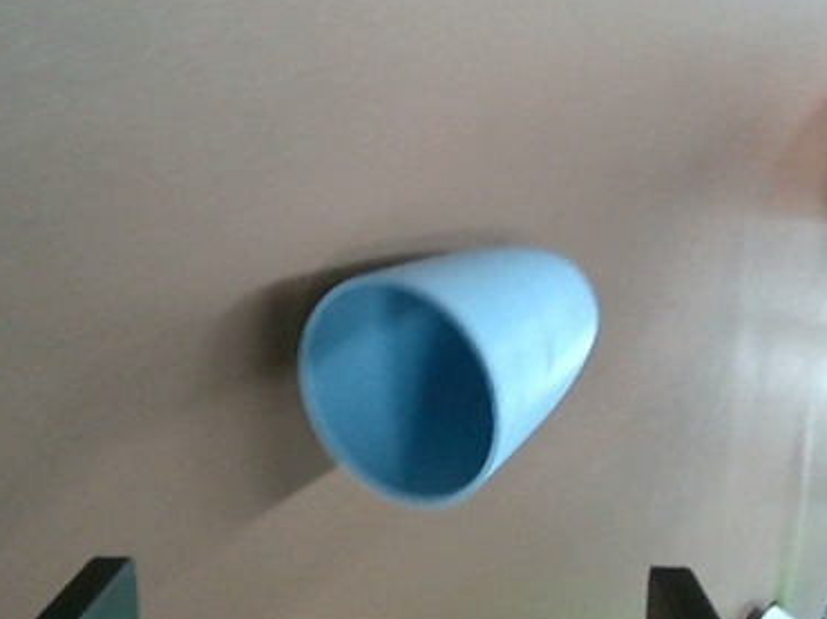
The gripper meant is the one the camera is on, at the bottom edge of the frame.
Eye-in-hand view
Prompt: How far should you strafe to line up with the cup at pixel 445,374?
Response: 9 mm right

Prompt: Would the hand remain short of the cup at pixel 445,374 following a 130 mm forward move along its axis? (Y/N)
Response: Y

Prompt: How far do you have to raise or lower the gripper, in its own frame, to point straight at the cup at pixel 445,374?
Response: 14 mm up

